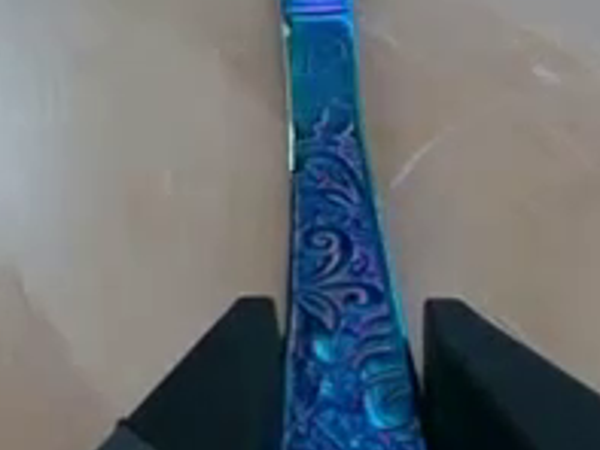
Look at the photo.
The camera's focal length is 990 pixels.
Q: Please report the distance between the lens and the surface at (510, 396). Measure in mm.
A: 83
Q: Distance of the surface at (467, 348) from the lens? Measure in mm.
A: 94
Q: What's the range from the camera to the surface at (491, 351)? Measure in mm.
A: 93
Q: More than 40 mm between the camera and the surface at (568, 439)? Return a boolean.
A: True
